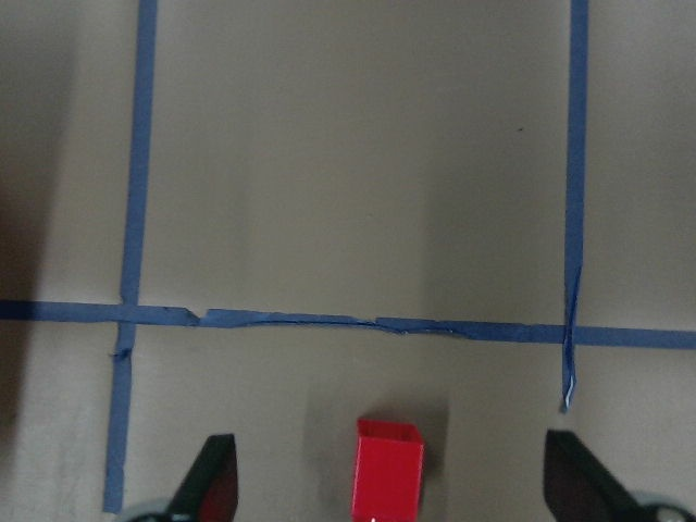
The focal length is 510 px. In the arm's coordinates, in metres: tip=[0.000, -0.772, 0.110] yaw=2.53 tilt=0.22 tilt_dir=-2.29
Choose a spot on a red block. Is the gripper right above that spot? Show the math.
Red block: at (389, 446)
Spot straight below the gripper: (369, 391)
Error right in the image ~ 0.007 m
Error up in the image ~ -0.021 m
Image right, in the arm's axes = (cos(yaw), sin(yaw)) = (cos(2.53), sin(2.53)) = (-0.819, 0.574)
Image up, in the arm's axes = (-sin(yaw), cos(yaw)) = (-0.574, -0.819)
Move = error right * image right + error up * image up = 0.007 * (-0.819, 0.574) + (-0.021) * (-0.574, -0.819) = (0.006, 0.021) m
Goal = tip + move = (0.000, -0.772) + (0.006, 0.021) = (0.006, -0.751) m
Distance to move = sqrt(0.006**2 + 0.021**2) = 0.022 m
Lined up (within 0.02 m)? 0.022 >= 0.02, so no
